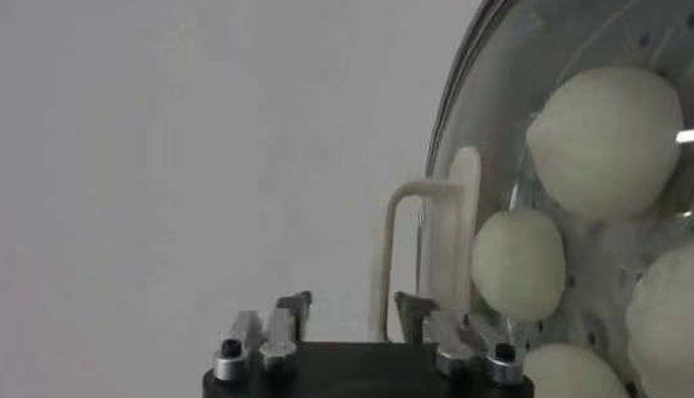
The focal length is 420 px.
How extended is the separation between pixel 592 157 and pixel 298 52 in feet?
1.24

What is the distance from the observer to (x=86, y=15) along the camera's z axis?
48.4cm

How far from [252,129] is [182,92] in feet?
0.31

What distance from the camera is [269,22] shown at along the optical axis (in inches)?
19.44

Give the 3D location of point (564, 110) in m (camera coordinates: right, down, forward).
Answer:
(0.112, -0.045, 0.215)

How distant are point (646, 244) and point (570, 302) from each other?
72 millimetres

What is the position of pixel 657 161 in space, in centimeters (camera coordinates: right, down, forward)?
(14.6, -1.8, 19.6)

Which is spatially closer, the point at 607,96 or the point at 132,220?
the point at 607,96

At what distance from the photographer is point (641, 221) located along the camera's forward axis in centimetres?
22.0

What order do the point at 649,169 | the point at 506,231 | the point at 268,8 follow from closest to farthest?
1. the point at 649,169
2. the point at 506,231
3. the point at 268,8

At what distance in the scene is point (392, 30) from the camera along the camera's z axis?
503 mm

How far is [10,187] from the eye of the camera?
0.50m

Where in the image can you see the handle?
[449, 240]

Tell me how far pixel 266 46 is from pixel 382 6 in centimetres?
14.8

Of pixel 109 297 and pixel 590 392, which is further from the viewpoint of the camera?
pixel 109 297

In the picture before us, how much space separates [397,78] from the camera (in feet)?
1.66

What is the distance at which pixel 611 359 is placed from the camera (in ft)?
0.76

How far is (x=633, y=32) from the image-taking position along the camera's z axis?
0.22 m
